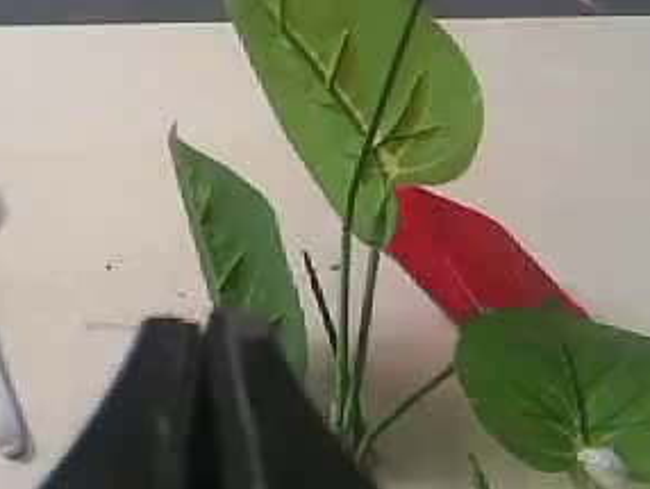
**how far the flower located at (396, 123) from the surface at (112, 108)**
around 0.313 m

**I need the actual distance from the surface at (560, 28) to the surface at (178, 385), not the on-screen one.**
around 0.594 m

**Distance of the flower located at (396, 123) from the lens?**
around 0.331 m

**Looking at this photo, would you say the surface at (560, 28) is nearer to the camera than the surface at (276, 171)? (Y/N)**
N

